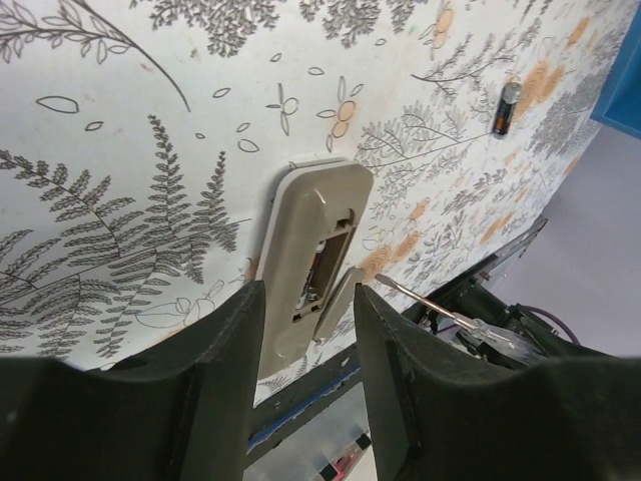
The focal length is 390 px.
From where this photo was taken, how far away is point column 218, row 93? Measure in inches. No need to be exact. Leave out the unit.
5
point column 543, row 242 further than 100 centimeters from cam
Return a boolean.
False
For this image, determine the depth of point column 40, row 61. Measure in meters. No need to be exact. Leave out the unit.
0.08
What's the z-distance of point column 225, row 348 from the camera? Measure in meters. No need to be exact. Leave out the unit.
0.08
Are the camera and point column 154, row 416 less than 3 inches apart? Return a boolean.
True
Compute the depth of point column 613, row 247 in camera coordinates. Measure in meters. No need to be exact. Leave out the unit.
0.64
